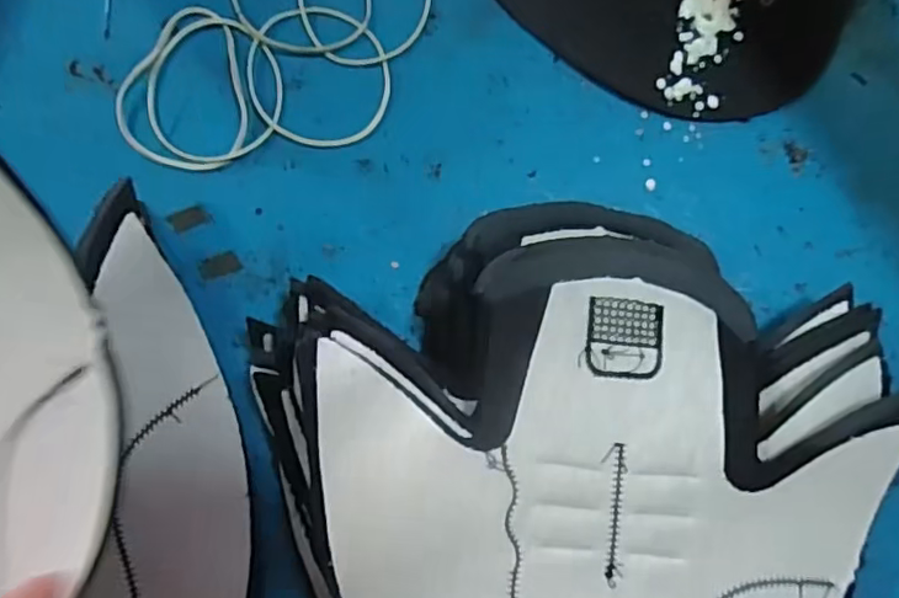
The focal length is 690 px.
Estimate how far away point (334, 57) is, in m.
0.26
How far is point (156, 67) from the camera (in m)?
0.25
